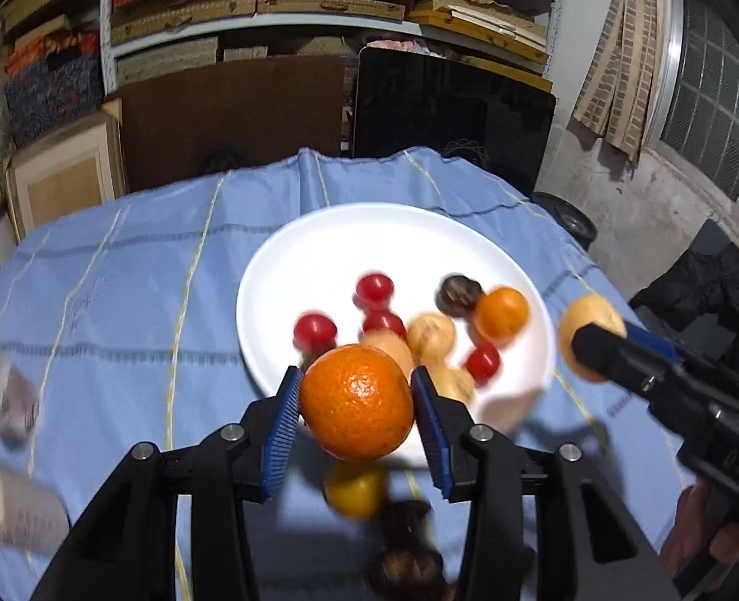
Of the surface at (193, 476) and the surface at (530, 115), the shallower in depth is the surface at (193, 476).
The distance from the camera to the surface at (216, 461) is 5.9 cm.
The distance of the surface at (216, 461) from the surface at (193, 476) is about 0.8 cm.
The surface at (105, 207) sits 33.1 cm from the camera.
